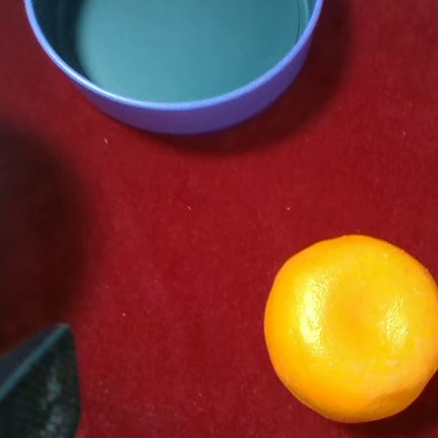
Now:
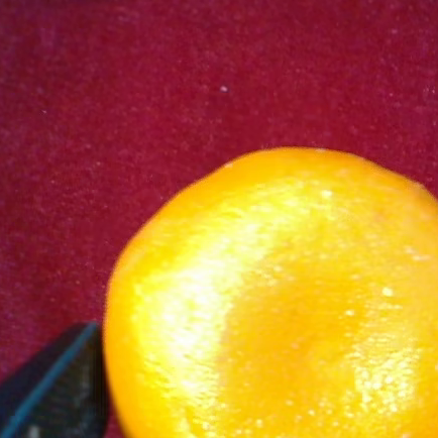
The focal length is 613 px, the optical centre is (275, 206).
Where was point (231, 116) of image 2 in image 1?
[292, 223]
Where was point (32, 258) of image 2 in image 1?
[187, 296]
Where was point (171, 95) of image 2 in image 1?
[260, 212]
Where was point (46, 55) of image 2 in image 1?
[196, 191]
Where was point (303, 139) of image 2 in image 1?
[330, 236]
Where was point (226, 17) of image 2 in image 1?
[289, 172]
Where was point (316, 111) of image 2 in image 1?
[337, 221]
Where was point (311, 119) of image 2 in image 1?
[334, 225]
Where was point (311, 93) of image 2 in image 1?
[334, 211]
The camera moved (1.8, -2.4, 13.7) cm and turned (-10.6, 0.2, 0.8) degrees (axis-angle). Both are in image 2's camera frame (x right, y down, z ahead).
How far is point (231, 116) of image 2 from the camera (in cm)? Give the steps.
Match in image 1: (292, 223)
Lens distortion: small
With the camera's turn undone = (292, 223) rotated by (10.6, -0.2, -0.8) degrees = (289, 109)
Parallax in x = 289 - 231 = 58 px
Pixels from centre = 289 - 275 = 14 px
Depth = (focal length × move right - pixels from centre × move ahead) / parallax = (613 × 1.8 - 14 × 13.7) / 58 = (1103.4 - 191.8) / 58 = 911.6 / 58 = 15.7 cm
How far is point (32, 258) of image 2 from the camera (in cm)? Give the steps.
Match in image 1: (187, 296)
Lens distortion: small
With the camera's turn undone = (187, 296) rotated by (10.6, -0.2, -0.8) degrees = (186, 183)
Parallax in x = 186 - 32 = 154 px
Pixels from centre = 186 - 275 = -89 px
Depth = (focal length × move right - pixels from centre × move ahead) / parallax = (613 × 1.8 - (-89) × 13.7) / 154 = (1103.4 - (-1219.3)) / 154 = 2322.7 / 154 = 15.1 cm
